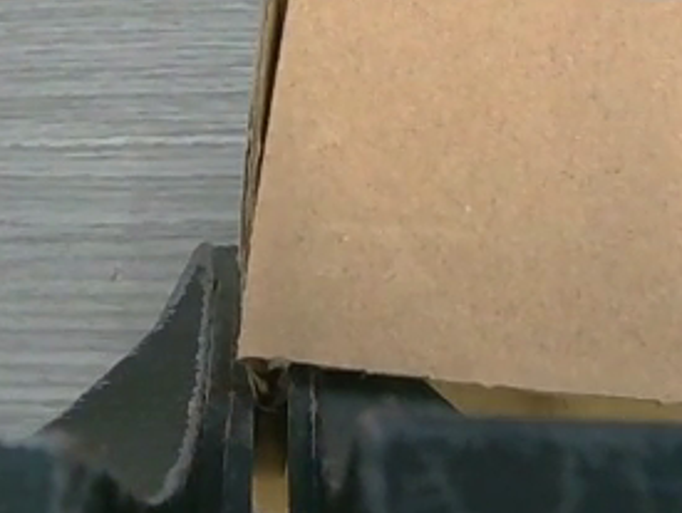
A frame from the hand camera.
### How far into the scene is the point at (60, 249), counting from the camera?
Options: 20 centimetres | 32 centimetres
20 centimetres

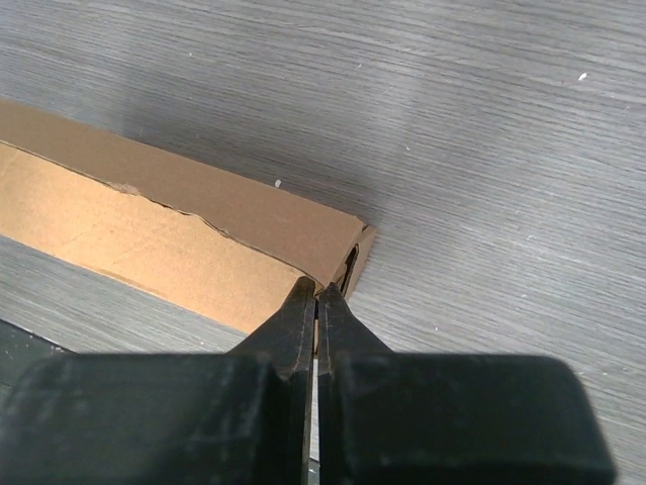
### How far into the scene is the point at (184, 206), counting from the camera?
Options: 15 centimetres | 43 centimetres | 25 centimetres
15 centimetres

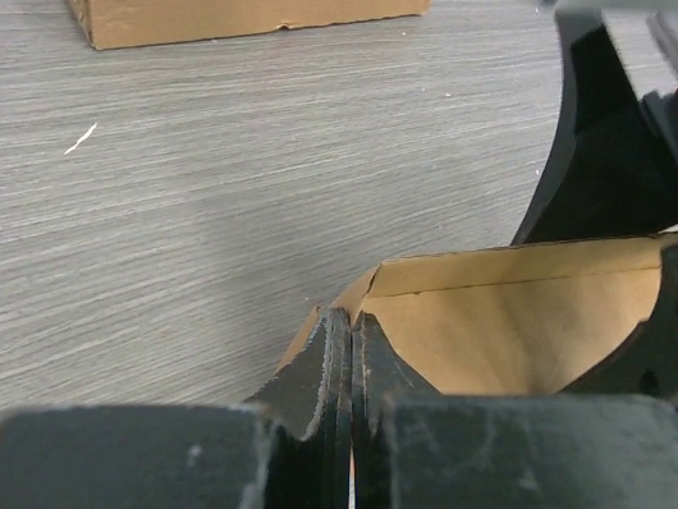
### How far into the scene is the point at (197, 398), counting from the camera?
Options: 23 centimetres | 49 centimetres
23 centimetres

